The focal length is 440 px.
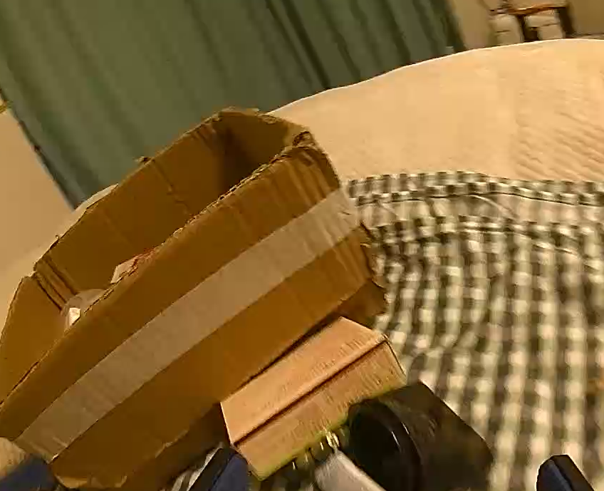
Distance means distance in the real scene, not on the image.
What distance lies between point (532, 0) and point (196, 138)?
161.6 cm

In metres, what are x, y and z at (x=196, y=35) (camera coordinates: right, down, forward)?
(-0.511, -0.960, 1.799)

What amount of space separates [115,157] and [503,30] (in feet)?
4.850

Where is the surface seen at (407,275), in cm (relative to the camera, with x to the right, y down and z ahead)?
(8.2, 2.3, 33.8)

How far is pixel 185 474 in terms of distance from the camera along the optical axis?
0.283 metres

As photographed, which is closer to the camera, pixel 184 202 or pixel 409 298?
pixel 409 298

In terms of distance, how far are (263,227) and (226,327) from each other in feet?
0.204

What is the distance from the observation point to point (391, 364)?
0.761ft

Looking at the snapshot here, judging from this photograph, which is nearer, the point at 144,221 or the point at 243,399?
the point at 243,399

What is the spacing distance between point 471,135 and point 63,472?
445 millimetres

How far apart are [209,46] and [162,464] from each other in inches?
76.91

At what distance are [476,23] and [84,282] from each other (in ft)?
6.831

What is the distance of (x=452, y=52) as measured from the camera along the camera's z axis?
2.015m

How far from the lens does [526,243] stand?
11.29 inches

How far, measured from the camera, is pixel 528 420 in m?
0.199

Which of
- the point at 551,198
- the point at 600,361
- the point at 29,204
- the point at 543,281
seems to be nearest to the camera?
the point at 600,361

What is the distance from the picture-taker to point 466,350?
0.841ft

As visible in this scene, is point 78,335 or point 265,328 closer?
point 78,335

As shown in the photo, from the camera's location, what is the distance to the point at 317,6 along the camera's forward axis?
216.8 cm

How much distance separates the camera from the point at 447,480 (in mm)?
172

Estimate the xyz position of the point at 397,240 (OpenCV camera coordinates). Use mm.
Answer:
(78, -5, 358)

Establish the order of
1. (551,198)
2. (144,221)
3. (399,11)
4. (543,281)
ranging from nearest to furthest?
(543,281)
(551,198)
(144,221)
(399,11)

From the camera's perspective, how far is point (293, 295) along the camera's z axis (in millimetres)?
268
